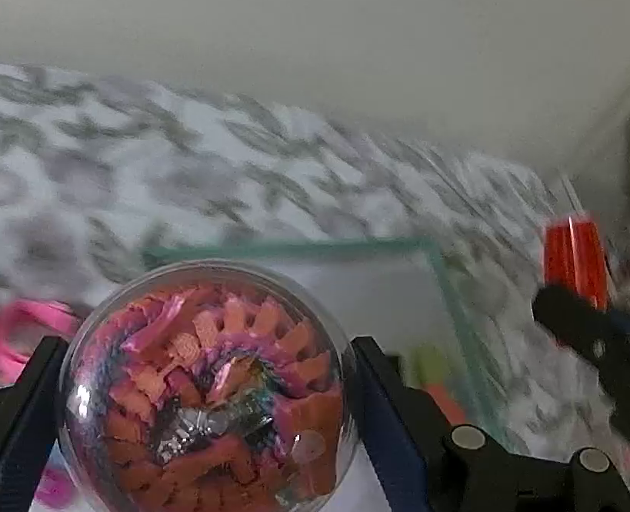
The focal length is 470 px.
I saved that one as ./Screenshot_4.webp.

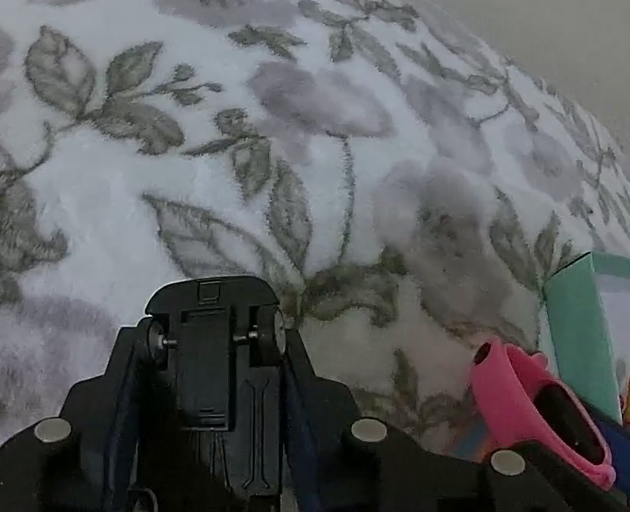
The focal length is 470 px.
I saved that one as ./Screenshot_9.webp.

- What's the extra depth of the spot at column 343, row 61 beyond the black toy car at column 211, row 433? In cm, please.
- Approx. 12.5 centimetres
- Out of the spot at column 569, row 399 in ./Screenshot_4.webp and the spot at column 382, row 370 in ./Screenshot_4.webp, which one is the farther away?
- The spot at column 569, row 399 in ./Screenshot_4.webp
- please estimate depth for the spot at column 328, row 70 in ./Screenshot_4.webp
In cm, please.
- Approx. 43.3 centimetres
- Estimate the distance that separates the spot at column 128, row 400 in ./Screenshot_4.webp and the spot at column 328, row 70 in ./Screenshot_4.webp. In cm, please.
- Approx. 40.4 centimetres
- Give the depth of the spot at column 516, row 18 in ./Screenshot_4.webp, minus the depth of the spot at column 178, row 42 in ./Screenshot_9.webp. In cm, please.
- 23.7 centimetres
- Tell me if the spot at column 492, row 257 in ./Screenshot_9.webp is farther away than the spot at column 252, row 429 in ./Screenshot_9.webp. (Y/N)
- Y
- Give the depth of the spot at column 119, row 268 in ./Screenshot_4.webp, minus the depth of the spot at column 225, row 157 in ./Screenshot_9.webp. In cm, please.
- 12.5 centimetres
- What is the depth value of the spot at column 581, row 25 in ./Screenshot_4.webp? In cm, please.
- Approx. 42.6 centimetres
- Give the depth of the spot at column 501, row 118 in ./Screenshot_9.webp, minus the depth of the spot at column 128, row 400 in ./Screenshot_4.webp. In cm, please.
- 17.2 centimetres
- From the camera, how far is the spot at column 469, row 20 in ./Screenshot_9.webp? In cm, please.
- Approx. 31.2 centimetres
